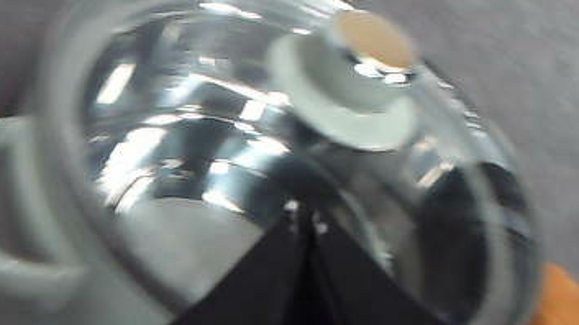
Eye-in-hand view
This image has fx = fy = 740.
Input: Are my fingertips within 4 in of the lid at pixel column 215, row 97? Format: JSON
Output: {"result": false}
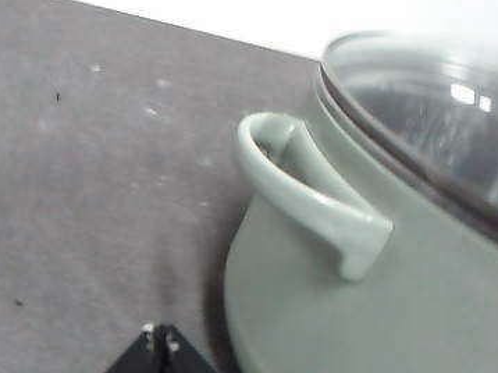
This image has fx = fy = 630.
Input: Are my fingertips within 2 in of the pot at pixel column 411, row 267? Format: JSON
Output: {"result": false}
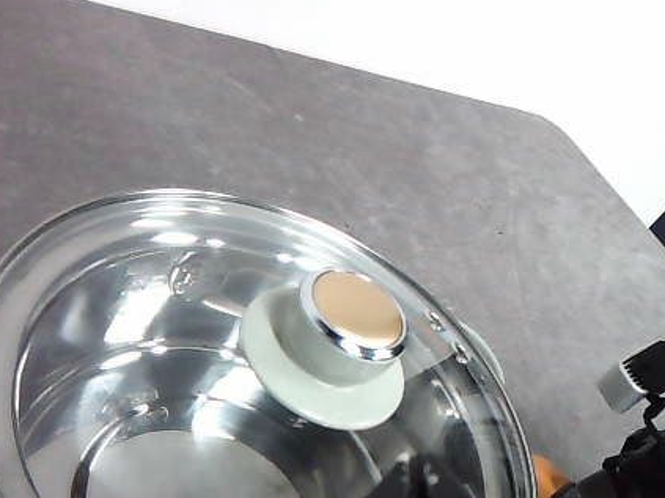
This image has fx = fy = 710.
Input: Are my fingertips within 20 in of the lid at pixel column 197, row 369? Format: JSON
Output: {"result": true}
